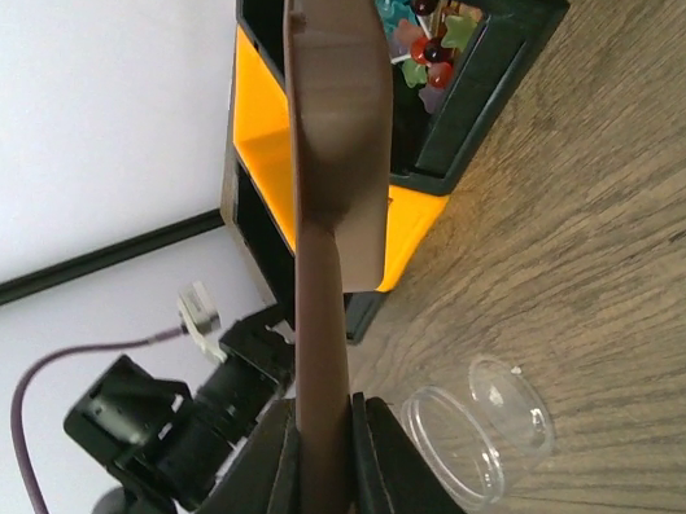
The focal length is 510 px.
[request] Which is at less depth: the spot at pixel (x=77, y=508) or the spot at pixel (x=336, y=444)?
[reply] The spot at pixel (x=336, y=444) is closer to the camera.
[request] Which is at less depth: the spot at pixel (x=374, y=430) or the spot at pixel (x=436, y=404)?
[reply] The spot at pixel (x=374, y=430) is closer to the camera.
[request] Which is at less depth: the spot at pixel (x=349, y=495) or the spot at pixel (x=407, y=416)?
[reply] The spot at pixel (x=349, y=495) is closer to the camera.
